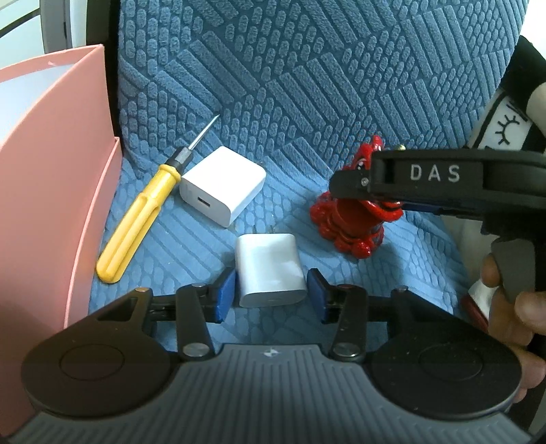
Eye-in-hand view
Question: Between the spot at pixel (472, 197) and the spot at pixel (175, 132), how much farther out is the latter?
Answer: Around 0.132m

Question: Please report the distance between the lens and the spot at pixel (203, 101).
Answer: Around 0.189m

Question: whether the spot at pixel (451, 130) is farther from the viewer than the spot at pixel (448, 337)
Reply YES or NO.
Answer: YES

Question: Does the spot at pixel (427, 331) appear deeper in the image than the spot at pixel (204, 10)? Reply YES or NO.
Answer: NO

